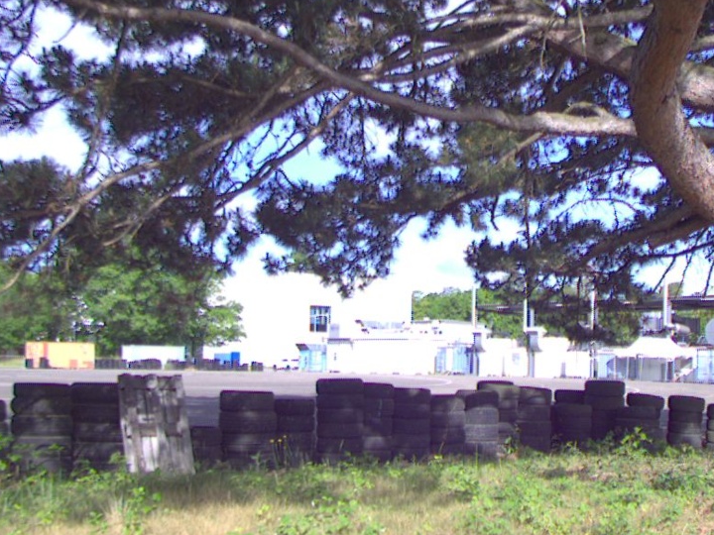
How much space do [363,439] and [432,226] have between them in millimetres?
3043

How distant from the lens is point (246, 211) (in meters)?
11.3

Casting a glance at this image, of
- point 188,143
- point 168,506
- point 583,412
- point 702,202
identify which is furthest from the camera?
point 583,412

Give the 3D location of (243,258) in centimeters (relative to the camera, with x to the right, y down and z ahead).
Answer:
(-131, -10, 1160)

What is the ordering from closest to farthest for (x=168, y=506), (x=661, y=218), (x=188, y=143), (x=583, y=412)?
(x=168, y=506) → (x=188, y=143) → (x=661, y=218) → (x=583, y=412)

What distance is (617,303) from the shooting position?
53.8ft

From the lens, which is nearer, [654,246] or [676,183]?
[676,183]

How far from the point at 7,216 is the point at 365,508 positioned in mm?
3577

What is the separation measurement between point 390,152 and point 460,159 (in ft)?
7.81

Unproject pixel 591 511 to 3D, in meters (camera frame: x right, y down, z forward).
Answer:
(1.80, 1.79, 7.33)

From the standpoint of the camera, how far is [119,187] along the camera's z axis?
8793 millimetres

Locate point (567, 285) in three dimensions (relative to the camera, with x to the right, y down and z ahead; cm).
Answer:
(373, 32, 1722)

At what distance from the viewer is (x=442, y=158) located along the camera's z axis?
1210cm

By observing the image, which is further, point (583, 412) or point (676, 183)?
point (583, 412)

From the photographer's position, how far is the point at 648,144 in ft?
26.0

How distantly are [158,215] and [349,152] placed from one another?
6092mm

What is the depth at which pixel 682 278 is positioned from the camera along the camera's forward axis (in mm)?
13249

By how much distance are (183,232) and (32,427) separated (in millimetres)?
2499

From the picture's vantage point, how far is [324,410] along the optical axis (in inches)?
496

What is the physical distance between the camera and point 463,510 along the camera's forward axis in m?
7.25

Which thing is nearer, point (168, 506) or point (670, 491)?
point (168, 506)

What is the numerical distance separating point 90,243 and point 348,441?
5142 mm

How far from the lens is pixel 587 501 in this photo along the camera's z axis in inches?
321
